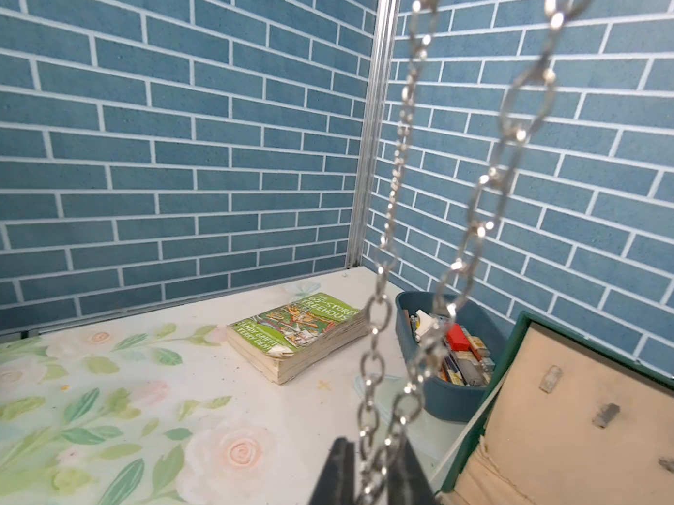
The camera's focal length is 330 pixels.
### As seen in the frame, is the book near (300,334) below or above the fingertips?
above

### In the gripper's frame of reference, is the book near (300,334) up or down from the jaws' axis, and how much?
down 228 mm

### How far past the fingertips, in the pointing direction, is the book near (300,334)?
approx. 340 mm

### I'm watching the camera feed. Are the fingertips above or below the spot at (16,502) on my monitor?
above

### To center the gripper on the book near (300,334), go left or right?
left

